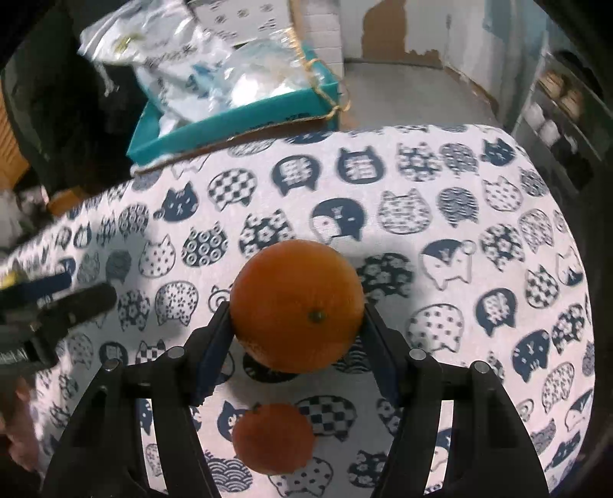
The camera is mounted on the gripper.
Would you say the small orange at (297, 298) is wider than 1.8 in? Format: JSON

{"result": true}

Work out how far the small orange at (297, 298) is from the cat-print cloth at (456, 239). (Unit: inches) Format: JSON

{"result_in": 5.3}

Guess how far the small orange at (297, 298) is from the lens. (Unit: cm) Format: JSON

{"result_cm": 9.1}

